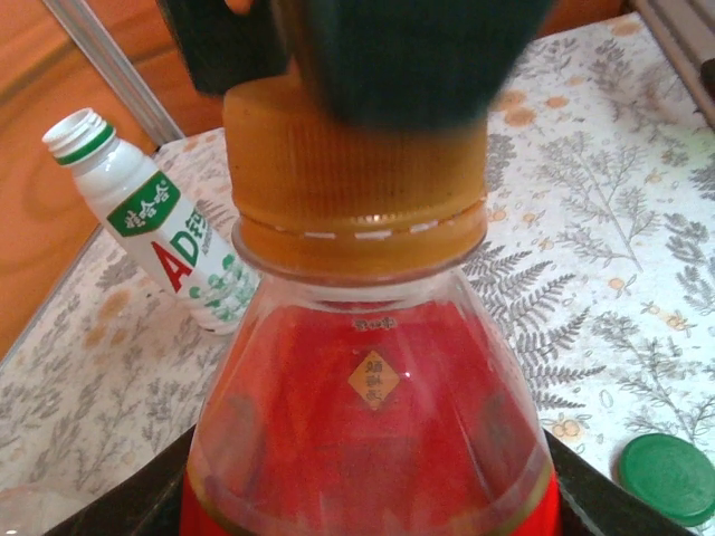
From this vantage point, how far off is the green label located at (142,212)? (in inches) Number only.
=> 11.4
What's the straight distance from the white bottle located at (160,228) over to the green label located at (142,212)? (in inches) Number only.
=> 0.6
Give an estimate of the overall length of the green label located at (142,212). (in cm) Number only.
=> 4.9
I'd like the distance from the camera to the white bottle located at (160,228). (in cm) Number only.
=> 30.0
